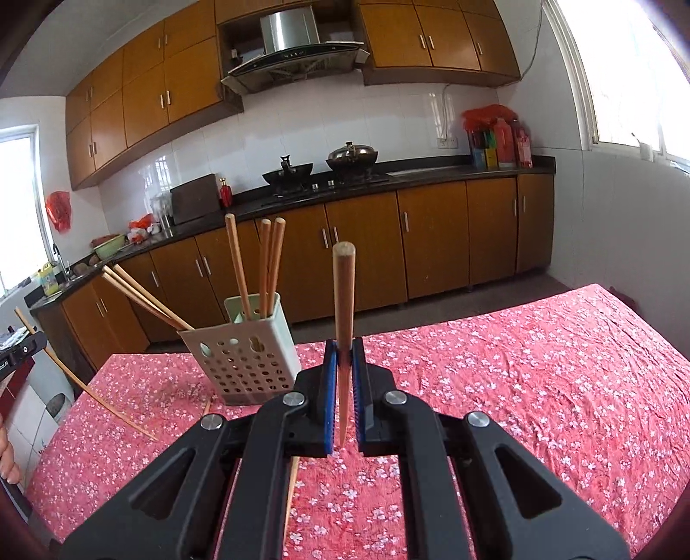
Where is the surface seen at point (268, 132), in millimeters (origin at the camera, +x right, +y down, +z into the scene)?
(-540, -1046, 1619)

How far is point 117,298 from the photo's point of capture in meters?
1.336

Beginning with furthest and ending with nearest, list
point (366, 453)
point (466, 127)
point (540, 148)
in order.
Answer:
point (466, 127) > point (540, 148) > point (366, 453)

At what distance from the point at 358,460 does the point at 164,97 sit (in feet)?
6.553

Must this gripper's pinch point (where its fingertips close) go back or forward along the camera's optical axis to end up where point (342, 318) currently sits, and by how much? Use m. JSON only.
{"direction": "back", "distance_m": 0.027}

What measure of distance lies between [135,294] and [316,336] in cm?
133.0

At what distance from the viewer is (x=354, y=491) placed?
20.6 centimetres

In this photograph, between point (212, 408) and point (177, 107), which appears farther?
point (177, 107)

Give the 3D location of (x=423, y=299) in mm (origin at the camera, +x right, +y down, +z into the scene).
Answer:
(505, 125, 1658)

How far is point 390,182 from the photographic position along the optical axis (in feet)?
4.367

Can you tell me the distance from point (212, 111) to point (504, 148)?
75.94 inches

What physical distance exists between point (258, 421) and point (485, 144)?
2.130m

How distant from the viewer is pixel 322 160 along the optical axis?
172.9 cm

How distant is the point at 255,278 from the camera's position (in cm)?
145.1

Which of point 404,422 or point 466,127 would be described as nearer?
point 404,422

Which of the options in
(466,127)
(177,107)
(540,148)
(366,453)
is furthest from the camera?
(466,127)

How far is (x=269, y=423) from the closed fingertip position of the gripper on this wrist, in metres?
0.067

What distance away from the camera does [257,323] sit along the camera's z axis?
0.272 metres

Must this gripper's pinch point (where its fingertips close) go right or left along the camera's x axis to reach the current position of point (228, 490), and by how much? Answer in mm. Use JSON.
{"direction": "left", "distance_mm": 35}

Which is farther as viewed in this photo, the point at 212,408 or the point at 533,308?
the point at 533,308

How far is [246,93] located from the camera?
4.756 ft

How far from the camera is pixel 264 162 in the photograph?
170.4 cm

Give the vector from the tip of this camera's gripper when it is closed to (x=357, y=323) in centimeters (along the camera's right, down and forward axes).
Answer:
(7.5, 22.1, 143.2)

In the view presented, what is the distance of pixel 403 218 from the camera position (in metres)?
1.367

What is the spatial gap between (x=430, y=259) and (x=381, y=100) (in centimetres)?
119.2

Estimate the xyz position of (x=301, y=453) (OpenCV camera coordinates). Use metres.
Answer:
(-0.012, 0.050, 0.065)

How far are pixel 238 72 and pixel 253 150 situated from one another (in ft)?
2.114
